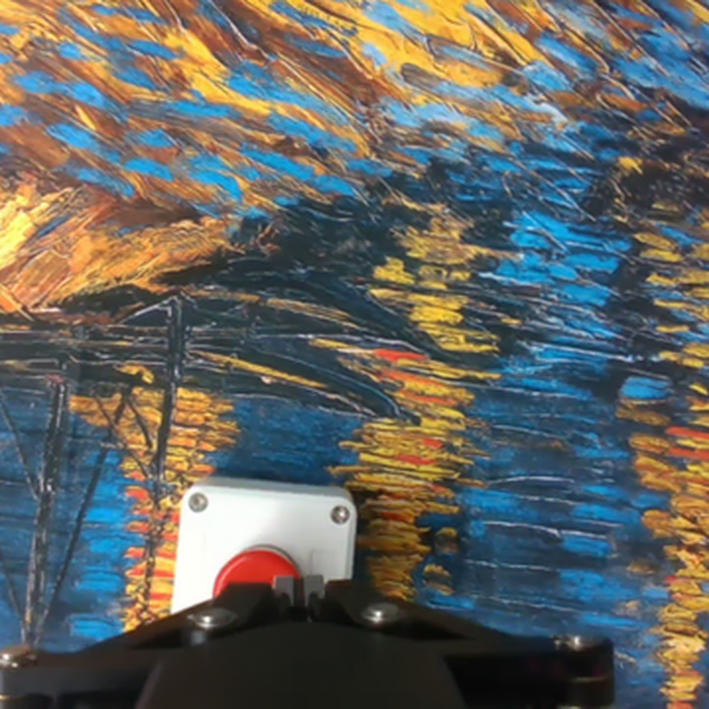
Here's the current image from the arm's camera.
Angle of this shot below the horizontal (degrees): 86
